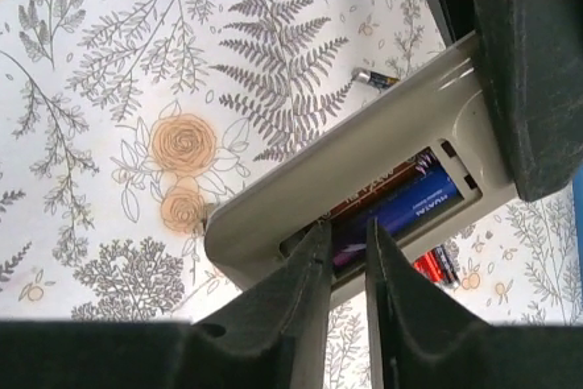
| fingertip distance (the purple battery @ <396, 214>) (centimetres) | 1.6 |
